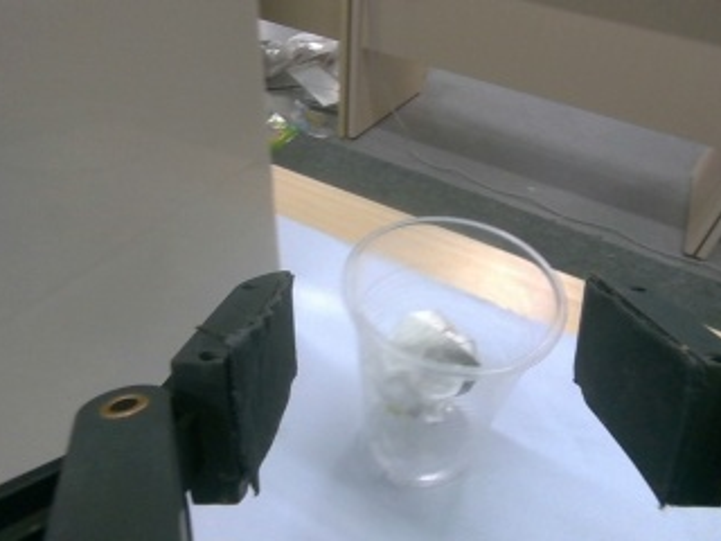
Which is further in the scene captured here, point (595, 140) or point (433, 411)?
point (595, 140)

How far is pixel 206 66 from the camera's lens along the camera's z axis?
0.498 ft

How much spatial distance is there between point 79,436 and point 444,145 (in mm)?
1815

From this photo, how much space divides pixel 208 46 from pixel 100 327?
9.2cm

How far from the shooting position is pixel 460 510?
195 millimetres

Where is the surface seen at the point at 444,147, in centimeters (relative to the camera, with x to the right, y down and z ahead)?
(31.1, -44.7, 176.7)

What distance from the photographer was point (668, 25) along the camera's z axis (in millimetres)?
1078

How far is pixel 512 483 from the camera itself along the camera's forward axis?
0.668 feet

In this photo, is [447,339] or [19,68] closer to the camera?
[19,68]

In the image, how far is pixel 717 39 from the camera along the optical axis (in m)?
1.047

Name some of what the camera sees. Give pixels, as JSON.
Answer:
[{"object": "crumpled wad", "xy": [431, 352]}]

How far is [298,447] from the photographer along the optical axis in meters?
0.212

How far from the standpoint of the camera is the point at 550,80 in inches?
50.69

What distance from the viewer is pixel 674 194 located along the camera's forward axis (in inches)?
63.49

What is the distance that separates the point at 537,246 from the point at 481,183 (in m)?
0.334

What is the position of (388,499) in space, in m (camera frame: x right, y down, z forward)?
(0.012, 0.093, 0.197)

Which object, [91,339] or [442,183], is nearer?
[91,339]

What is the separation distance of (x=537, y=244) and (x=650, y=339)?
4.570 feet
